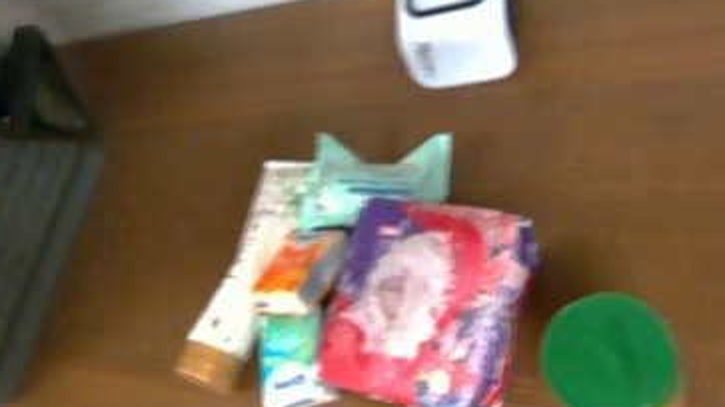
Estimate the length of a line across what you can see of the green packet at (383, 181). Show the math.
True span ≈ 11.1 cm
Opposite edges: (310, 181), (448, 181)
Span in the image = 448 - 310 = 138 px
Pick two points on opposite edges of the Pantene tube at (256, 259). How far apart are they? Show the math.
True span ≈ 20.8 cm
Opposite edges: (202, 383), (300, 162)
Span in the image = √((300 - 202)² + (383 - 162)²) = 242 px
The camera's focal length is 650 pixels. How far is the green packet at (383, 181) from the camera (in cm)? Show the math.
Depth = focal length × true span / span in the image = 650 × 11.1 / 138 = 52.3 cm
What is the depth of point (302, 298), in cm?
47.7
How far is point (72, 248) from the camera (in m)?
0.697
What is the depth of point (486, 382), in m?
0.395
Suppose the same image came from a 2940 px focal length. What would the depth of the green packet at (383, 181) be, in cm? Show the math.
Depth = focal length × true span / span in the image = 2940 × 11.1 / 138 = 236.5 cm
